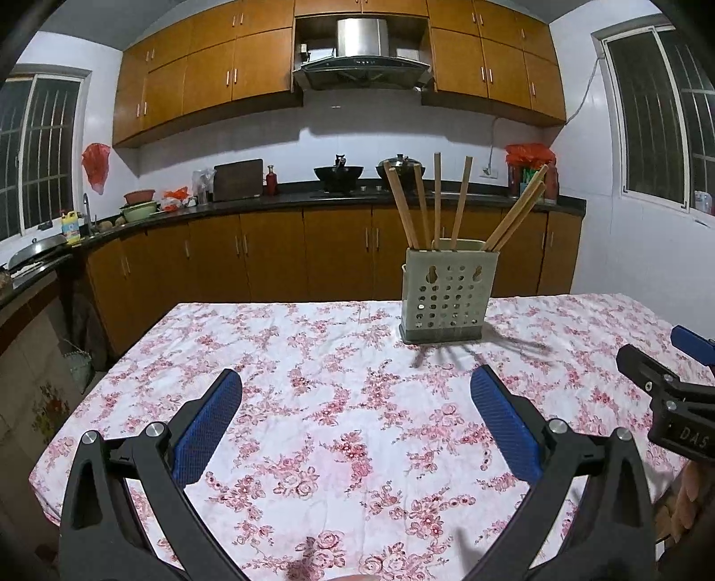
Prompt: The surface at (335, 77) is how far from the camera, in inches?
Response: Approximately 55.7 in

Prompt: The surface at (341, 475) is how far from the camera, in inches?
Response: Approximately 8.0 in

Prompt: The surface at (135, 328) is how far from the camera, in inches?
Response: Approximately 53.2 in

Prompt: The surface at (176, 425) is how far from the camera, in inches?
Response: Approximately 2.7 in

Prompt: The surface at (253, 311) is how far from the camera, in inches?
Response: Approximately 19.7 in

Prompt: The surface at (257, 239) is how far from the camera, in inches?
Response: Approximately 59.5 in

